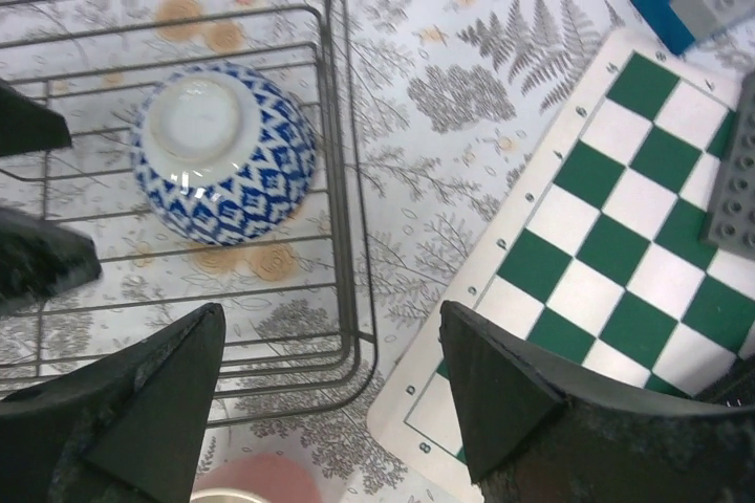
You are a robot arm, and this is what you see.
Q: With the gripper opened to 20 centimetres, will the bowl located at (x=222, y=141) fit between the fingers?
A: yes
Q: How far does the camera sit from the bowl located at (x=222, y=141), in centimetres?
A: 24.3
